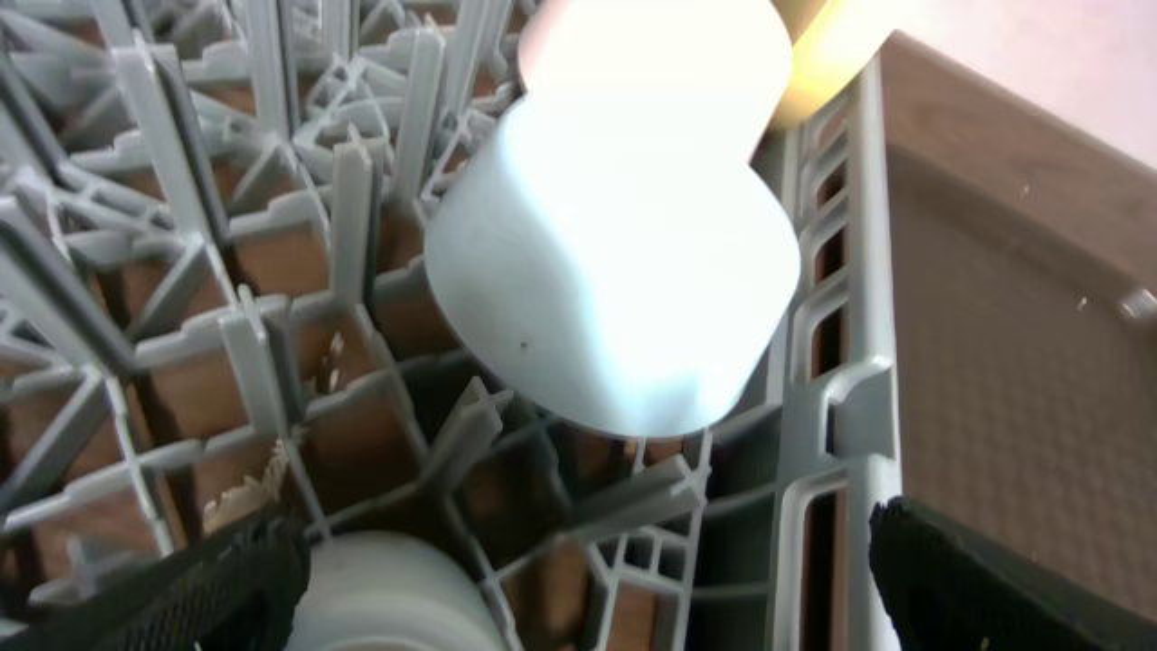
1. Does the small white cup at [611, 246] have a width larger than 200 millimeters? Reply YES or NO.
NO
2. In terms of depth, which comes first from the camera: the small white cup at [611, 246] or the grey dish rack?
small white cup
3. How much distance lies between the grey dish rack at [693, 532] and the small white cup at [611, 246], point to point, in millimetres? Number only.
129
